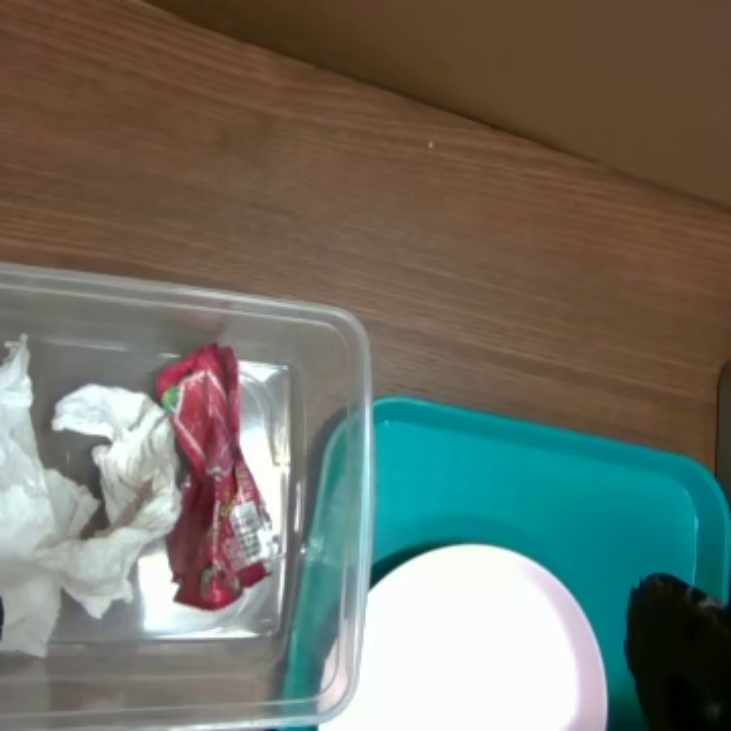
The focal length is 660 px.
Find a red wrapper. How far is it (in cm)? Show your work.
Position in the image: (218, 541)
Edges: (193, 354), (228, 603)
Span in pixels = √((228 - 193)² + (603 - 354)²) = 251 px
Physical span ≈ 13.1 cm
Depth = focal length · physical span / span in pixels = 660 · 13.1 / 251 = 34.4 cm
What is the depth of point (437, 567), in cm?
40.4
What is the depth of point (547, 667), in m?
0.420
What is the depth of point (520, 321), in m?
0.464
